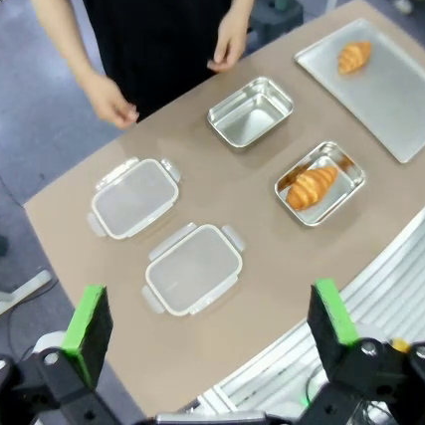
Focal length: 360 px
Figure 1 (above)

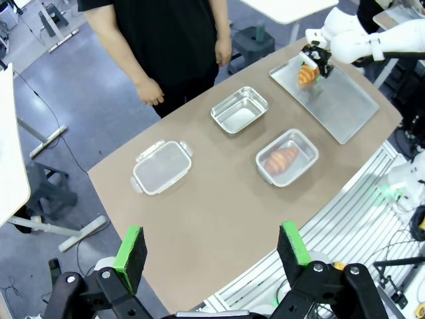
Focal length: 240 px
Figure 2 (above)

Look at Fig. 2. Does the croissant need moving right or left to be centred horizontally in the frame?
left
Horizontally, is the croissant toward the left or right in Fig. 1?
right
